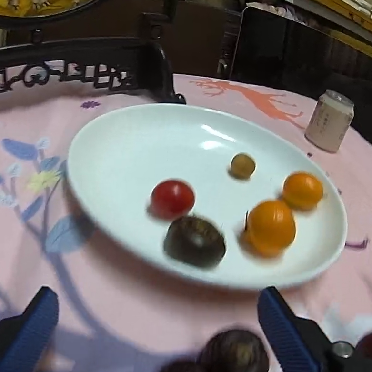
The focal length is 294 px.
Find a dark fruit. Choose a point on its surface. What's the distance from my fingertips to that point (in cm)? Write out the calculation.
Where the fingertips would meet: pixel (155, 286), depth ≈ 13.1 cm
Dark fruit: pixel (195, 239), depth ≈ 18.6 cm
Forward = object depth - fingertip depth = 18.6 - 13.1 = 5.5 cm
Right of the fingertips ≈ 2.5 cm
Down from the fingertips ≈ -1.6 cm
Total distance = √(forward² + right² + down²) = √(5.5² + 2.5² + (-1.6)²) = 6.2 cm
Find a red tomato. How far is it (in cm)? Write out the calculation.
Location: (172, 197)
Opposite edges: (149, 209), (192, 188)
Span in pixels = √((192 - 149)² + (209 - 188)²) = 48 px
Actual span ≈ 3.5 cm
Distance from the camera = focal length × actual span / span in pixels = 294 × 3.5 / 48 = 21.4 cm
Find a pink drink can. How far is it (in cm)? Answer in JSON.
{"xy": [329, 122], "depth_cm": 38.2}
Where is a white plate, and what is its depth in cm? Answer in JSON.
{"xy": [119, 151], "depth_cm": 27.9}
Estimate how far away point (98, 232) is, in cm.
20.8
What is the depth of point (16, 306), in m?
0.157
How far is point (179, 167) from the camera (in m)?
0.289
